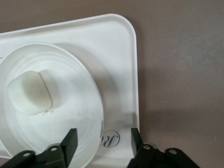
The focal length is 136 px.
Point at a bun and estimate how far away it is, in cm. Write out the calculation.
Position in the image: (30, 92)
Edge pixels: (19, 76), (38, 113)
Size in pixels = √((38 − 19)² + (113 − 76)²) = 42 px
Physical size ≈ 5.7 cm
Depth = focal length × physical size ÷ size in pixels = 136 × 5.7 ÷ 42 = 18.5 cm
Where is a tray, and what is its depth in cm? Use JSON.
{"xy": [115, 52], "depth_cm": 17.9}
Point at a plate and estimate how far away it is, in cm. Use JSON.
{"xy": [70, 91], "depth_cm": 20.3}
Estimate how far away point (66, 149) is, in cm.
12.3
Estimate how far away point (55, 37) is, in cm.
20.0
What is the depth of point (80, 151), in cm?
20.8
